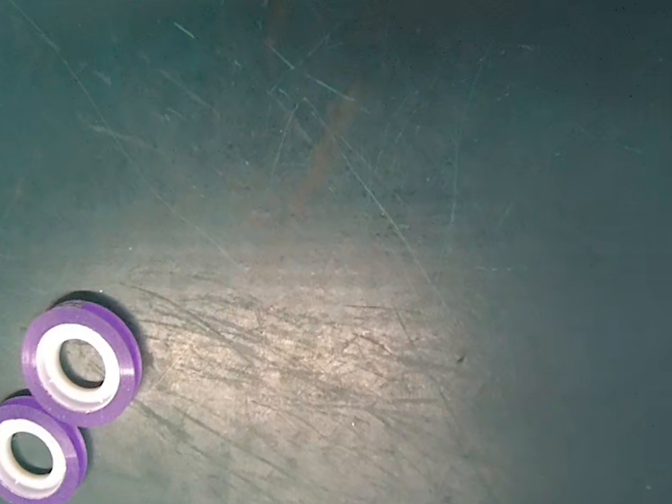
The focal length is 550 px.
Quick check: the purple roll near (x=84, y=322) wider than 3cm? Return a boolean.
true
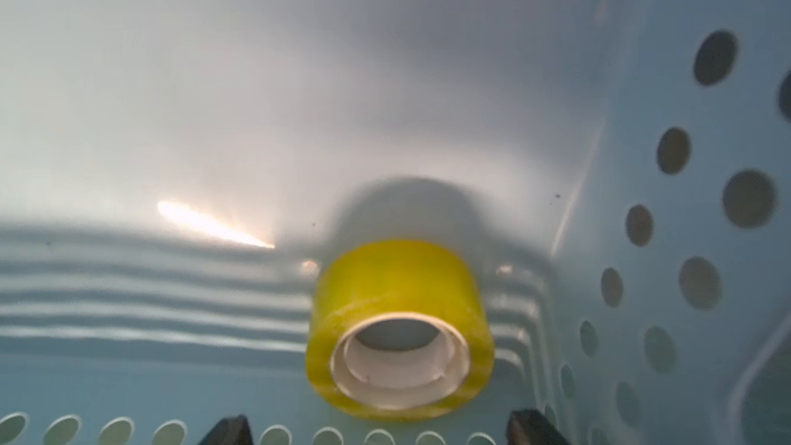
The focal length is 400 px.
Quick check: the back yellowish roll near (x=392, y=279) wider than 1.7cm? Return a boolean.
true
